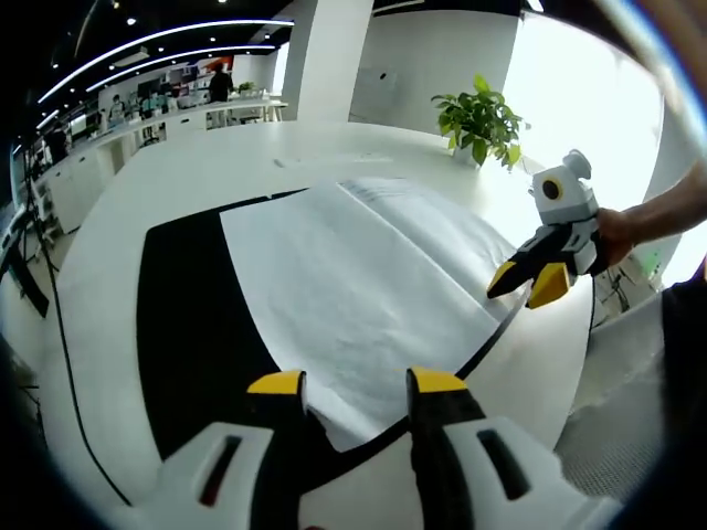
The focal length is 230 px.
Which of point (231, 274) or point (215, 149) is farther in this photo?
point (215, 149)

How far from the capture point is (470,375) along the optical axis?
0.157m

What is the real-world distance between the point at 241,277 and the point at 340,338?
0.345 feet

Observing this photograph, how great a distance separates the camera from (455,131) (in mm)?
687

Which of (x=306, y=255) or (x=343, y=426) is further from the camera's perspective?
(x=306, y=255)

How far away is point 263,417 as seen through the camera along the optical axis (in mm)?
65

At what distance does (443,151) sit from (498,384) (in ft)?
3.112

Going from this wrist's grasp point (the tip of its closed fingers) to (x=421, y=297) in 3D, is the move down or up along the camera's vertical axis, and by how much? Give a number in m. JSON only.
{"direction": "up", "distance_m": 0.029}

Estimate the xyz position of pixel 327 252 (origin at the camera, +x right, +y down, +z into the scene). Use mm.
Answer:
(-29, -13, 232)

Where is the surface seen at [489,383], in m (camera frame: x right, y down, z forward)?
(0.111, 0.098, 0.152)

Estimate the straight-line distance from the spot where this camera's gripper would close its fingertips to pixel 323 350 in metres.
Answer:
0.049

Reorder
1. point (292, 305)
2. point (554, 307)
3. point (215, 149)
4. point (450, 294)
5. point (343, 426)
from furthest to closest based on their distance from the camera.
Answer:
point (215, 149), point (554, 307), point (450, 294), point (292, 305), point (343, 426)

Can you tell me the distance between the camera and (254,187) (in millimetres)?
326

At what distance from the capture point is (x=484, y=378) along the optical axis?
0.156 metres

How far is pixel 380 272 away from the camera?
0.220 m

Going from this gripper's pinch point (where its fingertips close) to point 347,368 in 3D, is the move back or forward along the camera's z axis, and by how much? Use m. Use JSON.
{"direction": "forward", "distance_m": 0.033}

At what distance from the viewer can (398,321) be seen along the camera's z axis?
7.16 inches

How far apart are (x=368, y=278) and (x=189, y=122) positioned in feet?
7.407

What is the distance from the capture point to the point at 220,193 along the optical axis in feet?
0.981

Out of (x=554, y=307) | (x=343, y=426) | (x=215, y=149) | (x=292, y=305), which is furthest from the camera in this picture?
(x=215, y=149)

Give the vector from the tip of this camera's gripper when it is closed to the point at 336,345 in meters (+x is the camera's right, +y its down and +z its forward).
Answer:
(-0.018, -0.001, 0.045)

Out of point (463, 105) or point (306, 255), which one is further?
point (463, 105)

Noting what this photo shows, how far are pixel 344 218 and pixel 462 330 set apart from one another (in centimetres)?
18.4

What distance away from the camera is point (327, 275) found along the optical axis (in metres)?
0.209

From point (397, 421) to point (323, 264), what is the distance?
0.150 metres

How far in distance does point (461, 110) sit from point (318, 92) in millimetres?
2233

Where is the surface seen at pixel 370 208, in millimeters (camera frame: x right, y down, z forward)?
(19, -76, 302)
